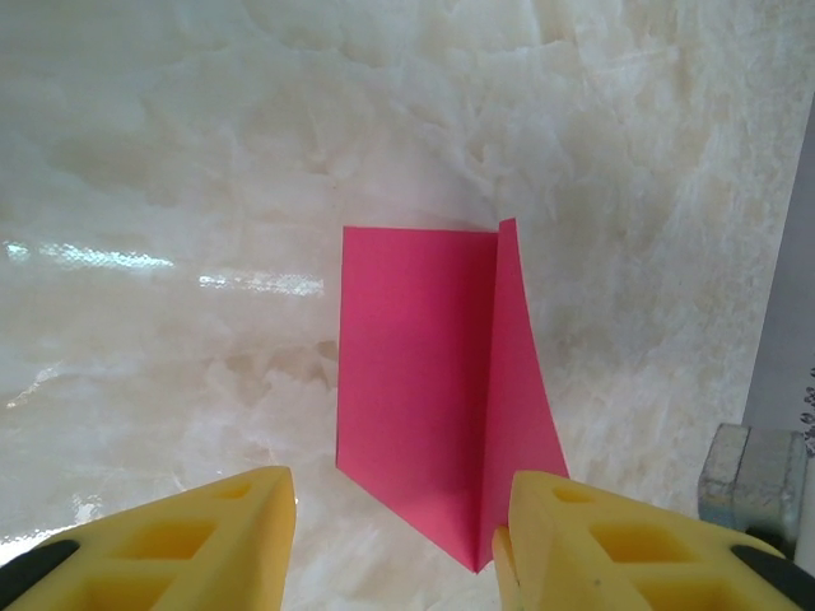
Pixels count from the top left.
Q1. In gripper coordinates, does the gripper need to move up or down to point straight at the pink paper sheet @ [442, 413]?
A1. down

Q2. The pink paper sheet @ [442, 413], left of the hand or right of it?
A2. right

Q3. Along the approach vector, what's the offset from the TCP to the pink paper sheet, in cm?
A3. about 13.2 centimeters

